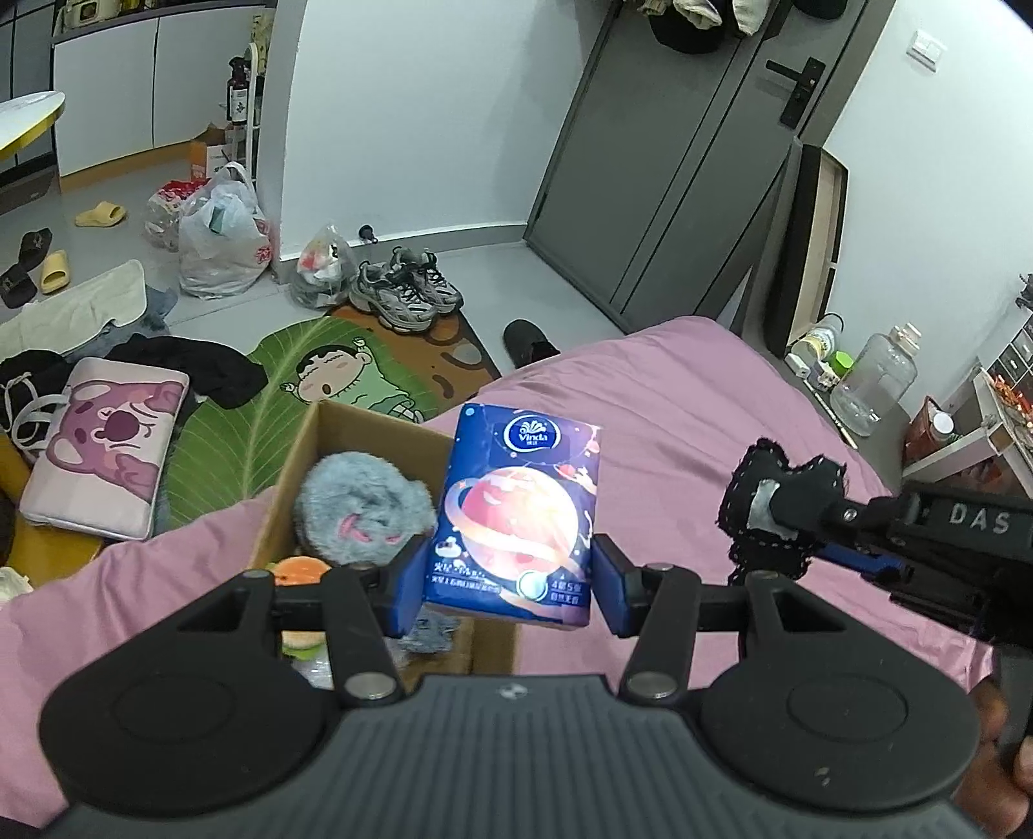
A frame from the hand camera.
For a two-finger grasp, how wide is the blue Vinda tissue pack? Tell me briefly.
I'd say 4 cm.

What distance is the cartoon rug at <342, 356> from the camera at? Tell me briefly.
105 cm or so.

How far does the camera sit from the grey fluffy plush? Tell me briefly.
Depth: 28 cm.

The cardboard box at <331, 426> and the blue Vinda tissue pack: which of them is farther from the lens? Tell me briefly.
Looks like the cardboard box.

